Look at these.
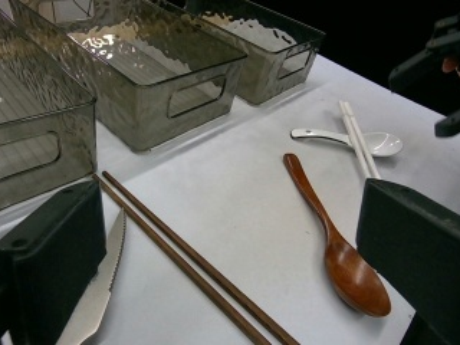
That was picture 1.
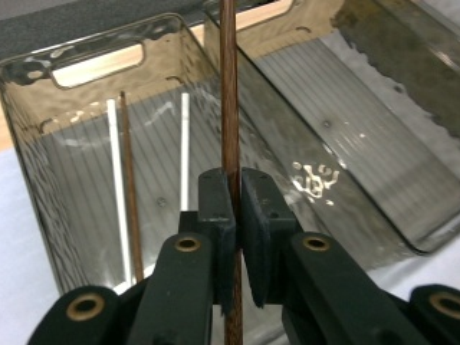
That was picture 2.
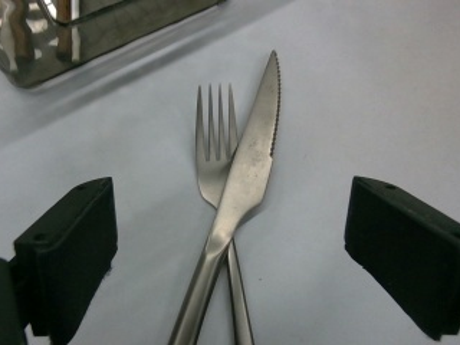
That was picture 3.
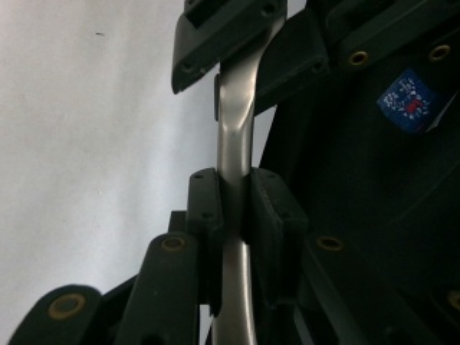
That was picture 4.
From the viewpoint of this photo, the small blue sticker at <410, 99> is 0.217 meters away.
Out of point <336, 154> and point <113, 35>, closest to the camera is point <113, 35>.
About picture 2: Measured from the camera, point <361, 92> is 0.349 meters away.
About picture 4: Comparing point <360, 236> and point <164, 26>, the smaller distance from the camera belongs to point <164, 26>.
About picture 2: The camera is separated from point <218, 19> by 0.271 meters.
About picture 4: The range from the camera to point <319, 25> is 0.102 meters.
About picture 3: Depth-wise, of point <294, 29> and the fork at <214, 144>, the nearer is the fork at <214, 144>.
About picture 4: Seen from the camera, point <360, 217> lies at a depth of 0.214 meters.
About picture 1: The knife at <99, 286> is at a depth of 0.198 meters.
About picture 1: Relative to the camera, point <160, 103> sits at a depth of 0.285 meters.
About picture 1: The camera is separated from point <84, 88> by 0.236 meters.
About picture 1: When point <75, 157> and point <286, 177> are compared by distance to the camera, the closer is point <75, 157>.
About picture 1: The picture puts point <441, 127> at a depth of 0.271 meters.
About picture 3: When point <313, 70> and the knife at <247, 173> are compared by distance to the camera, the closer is the knife at <247, 173>.
